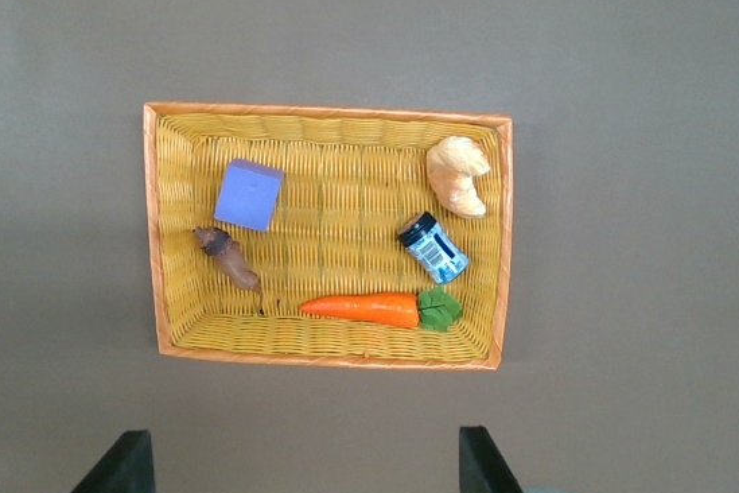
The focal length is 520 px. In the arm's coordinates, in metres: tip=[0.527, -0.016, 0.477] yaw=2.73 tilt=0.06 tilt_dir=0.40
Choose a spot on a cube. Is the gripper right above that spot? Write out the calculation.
Cube: at (248, 194)
Where the gripper would land: (345, 233)
Gap right in the picture ≈ -0.103 m
Gap up in the picture ≈ 0.051 m
Picture right, in the arm's axes = (cos(yaw), sin(yaw)) = (cos(2.73), sin(2.73)) = (-0.916, 0.400)
Picture up, in the arm's axes = (-sin(yaw), cos(yaw)) = (-0.400, -0.916)
Move = gap right × picture right + gap up × picture up = -0.103 × (-0.916, 0.400) + 0.051 × (-0.400, -0.916) = (0.074, -0.088) m
Goal = tip + move = (0.527, -0.016) + (0.074, -0.088) = (0.601, -0.104) m
Distance to move = √(0.074² + (-0.088)²) = 0.115 m
Lined up (within 0.02 m)? 0.115 ≥ 0.02, so no
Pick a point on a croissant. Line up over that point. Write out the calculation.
Croissant: at (463, 175)
Where the gripper would land: (345, 233)
Gap right in the picture ≈ 0.128 m
Gap up in the picture ≈ 0.069 m
Picture right, in the arm's axes = (cos(yaw), sin(yaw)) = (cos(2.73), sin(2.73)) = (-0.916, 0.400)
Picture up, in the arm's axes = (-sin(yaw), cos(yaw)) = (-0.400, -0.916)
Move = gap right × picture right + gap up × picture up = 0.128 × (-0.916, 0.400) + 0.069 × (-0.400, -0.916) = (-0.145, -0.012) m
Goal = tip + move = (0.527, -0.016) + (-0.145, -0.012) = (0.382, -0.028) m
Distance to move = √((-0.145)² + (-0.012)²) = 0.145 m
Lined up already (within 0.02 m)? 0.145 ≥ 0.02, so no
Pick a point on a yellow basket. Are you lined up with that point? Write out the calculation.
Yellow basket: at (326, 123)
Where the gripper would land: (345, 233)
Gap right in the picture ≈ -0.018 m
Gap up in the picture ≈ 0.125 m
Picture right, in the arm's axes = (cos(yaw), sin(yaw)) = (cos(2.73), sin(2.73)) = (-0.916, 0.400)
Picture up, in the arm's axes = (-sin(yaw), cos(yaw)) = (-0.400, -0.916)
Move = gap right × picture right + gap up × picture up = -0.018 × (-0.916, 0.400) + 0.125 × (-0.400, -0.916) = (-0.034, -0.122) m
Goal = tip + move = (0.527, -0.016) + (-0.034, -0.122) = (0.493, -0.138) m
Distance to move = √((-0.034)² + (-0.122)²) = 0.127 m
Lined up (within 0.02 m)? 0.127 ≥ 0.02, so no
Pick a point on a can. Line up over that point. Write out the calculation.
Can: at (432, 249)
Where the gripper would land: (345, 233)
Gap right in the picture ≈ 0.100 m
Gap up in the picture ≈ -0.014 m
Picture right, in the arm's axes = (cos(yaw), sin(yaw)) = (cos(2.73), sin(2.73)) = (-0.916, 0.400)
Picture up, in the arm's axes = (-sin(yaw), cos(yaw)) = (-0.400, -0.916)
Move = gap right × picture right + gap up × picture up = 0.100 × (-0.916, 0.400) + (-0.014) × (-0.400, -0.916) = (-0.086, 0.053) m
Goal = tip + move = (0.527, -0.016) + (-0.086, 0.053) = (0.441, 0.037) m
Distance to move = √((-0.086)² + 0.053²) = 0.101 m
Lined up already (within 0.02 m)? 0.101 ≥ 0.02, so no
